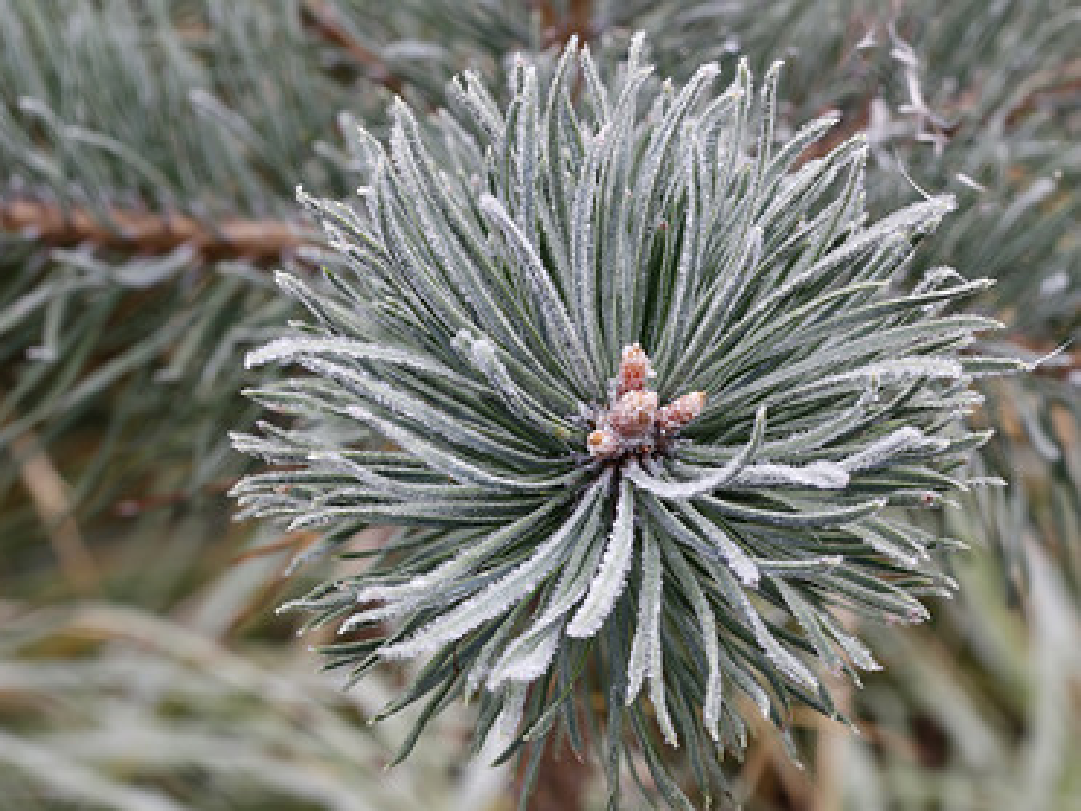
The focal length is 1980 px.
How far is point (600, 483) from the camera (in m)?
0.242
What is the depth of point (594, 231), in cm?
24.3
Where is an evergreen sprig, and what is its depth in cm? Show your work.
Location: (550, 376)
Opposite edges: (306, 202), (916, 620)
Size in the image = sqrt((916 - 306)**2 + (620 - 202)**2) = 739 px
True size ~ 9.0 cm
Distance from the camera = focal length * true size / size in the image = 1980 * 9.0 / 739 = 24.1 cm
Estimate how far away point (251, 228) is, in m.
0.311
